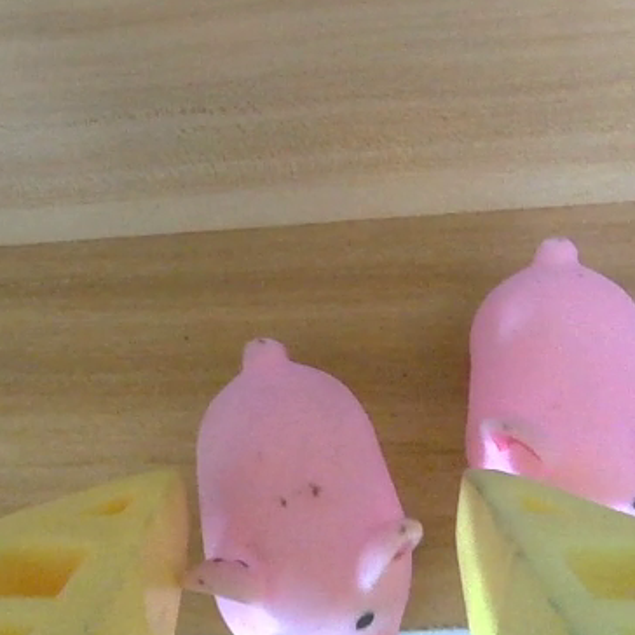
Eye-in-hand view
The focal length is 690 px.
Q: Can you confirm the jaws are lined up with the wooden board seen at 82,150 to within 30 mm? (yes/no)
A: no
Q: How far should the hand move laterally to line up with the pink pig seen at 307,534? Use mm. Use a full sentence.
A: With respect to the gripper tips, the lateral displacement of the pink pig seen at 307,534 is 2 mm left.
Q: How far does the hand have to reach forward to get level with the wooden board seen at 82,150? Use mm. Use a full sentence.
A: The fingertips would draw level with the wooden board seen at 82,150 after a forward move of 87 mm.
